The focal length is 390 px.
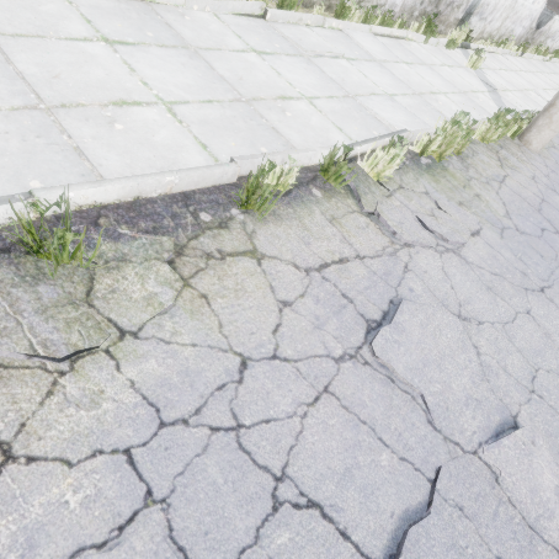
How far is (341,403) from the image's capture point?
232cm

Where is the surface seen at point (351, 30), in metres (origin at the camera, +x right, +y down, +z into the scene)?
(1.37, -4.68, 7.67)

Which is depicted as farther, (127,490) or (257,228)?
(257,228)

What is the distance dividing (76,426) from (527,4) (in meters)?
18.2

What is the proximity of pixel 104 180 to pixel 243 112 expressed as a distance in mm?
2043

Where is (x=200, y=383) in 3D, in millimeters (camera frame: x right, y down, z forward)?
(-419, 555, 2068)

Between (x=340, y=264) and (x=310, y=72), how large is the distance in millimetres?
3681

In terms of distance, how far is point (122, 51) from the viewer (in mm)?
3987

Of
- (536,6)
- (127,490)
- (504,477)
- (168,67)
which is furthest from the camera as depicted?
(536,6)

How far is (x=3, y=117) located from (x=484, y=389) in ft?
12.8

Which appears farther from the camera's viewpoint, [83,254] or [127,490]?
[83,254]

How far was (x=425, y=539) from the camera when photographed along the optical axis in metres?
1.90

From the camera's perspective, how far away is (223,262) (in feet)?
8.82

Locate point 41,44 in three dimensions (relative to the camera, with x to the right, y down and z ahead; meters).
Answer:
(-2.04, -2.00, 3.52)

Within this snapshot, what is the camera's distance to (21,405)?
1.70 meters

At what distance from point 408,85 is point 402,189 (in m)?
3.64

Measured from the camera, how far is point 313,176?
12.7ft

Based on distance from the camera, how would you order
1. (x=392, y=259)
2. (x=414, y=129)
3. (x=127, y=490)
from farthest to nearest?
(x=414, y=129)
(x=392, y=259)
(x=127, y=490)

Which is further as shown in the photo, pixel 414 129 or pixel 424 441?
pixel 414 129

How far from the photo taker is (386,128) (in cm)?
536

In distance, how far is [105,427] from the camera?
1764 mm

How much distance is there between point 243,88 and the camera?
4.49m

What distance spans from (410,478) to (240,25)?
19.7ft
